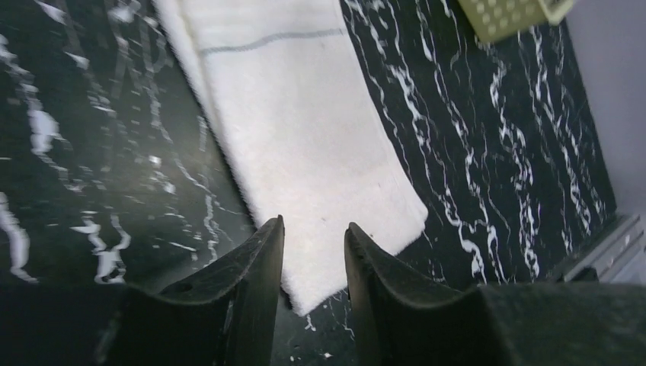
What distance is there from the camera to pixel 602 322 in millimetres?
31

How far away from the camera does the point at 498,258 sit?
0.41 metres

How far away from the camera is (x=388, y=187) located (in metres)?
0.32

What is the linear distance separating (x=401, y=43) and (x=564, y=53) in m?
0.36

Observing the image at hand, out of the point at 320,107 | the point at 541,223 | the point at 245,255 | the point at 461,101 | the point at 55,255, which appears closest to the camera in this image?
the point at 245,255

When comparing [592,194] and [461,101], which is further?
[592,194]

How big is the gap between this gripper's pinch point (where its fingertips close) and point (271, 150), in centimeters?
13.1

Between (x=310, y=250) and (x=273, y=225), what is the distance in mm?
145

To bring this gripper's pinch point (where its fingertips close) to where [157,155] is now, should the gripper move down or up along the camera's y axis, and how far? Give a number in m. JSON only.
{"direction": "up", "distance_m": 0.042}

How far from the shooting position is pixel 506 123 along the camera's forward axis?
0.45 m

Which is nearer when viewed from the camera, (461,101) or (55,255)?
(55,255)

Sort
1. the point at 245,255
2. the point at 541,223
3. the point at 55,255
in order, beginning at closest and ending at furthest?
the point at 245,255 < the point at 55,255 < the point at 541,223

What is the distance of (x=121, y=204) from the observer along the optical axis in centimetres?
22.8

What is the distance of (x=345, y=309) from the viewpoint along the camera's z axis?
305 mm

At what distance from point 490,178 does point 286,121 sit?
0.29m

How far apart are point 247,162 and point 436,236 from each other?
0.23 metres

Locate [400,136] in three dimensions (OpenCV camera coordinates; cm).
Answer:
(8.9, -5.4, 35.3)

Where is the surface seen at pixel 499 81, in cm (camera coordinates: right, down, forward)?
(24.8, -14.1, 44.3)

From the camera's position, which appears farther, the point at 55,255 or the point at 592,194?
the point at 592,194

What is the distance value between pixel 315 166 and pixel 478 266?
0.25 meters

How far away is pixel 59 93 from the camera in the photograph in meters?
0.22

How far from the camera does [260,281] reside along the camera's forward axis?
0.10m

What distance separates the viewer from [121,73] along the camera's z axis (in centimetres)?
23.4

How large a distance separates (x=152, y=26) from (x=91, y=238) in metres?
0.16

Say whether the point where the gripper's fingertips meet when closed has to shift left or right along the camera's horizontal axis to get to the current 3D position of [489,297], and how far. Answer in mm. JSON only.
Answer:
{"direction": "right", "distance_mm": 19}

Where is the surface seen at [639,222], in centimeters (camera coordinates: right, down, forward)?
(58.6, 6.6, 59.2)

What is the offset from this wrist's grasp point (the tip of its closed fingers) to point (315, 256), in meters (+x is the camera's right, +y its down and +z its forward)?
(0.000, 0.040, 0.127)
